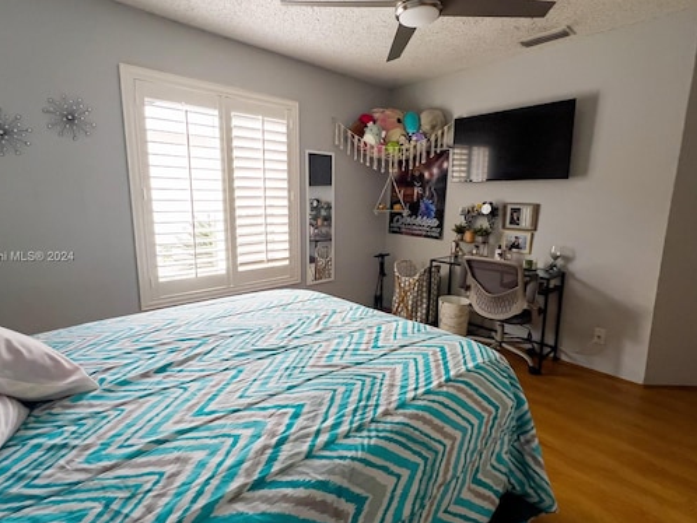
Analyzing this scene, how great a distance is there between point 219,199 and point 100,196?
2.52 feet

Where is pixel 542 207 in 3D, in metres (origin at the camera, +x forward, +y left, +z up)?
(2.93, -1.57, 0.44)

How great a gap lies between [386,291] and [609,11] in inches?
117

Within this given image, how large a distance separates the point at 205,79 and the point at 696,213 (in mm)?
3463

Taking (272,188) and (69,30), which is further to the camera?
(272,188)

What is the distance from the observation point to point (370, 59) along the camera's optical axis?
9.96ft

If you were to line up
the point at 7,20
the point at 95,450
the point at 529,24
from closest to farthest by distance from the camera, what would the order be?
the point at 95,450, the point at 7,20, the point at 529,24

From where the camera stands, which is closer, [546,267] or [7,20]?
[7,20]

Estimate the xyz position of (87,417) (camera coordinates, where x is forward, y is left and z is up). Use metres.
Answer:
(0.94, 0.69, -0.41)

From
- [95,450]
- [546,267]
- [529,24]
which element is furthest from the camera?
[546,267]

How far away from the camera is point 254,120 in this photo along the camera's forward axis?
289 cm

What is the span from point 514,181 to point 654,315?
137cm

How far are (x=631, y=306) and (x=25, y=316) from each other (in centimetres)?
394

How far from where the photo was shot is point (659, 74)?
235 cm

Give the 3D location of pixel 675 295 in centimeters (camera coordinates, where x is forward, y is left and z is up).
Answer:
(247, -220, -23)

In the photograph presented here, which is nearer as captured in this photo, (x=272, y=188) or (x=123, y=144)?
(x=123, y=144)

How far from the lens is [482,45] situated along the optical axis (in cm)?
275

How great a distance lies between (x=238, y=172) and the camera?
2843mm

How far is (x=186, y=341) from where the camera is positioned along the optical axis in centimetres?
141

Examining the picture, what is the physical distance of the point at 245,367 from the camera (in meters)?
1.22

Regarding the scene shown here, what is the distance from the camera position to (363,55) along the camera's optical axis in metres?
2.95

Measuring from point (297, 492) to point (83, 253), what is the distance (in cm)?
224

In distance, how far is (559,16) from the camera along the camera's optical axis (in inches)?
91.3
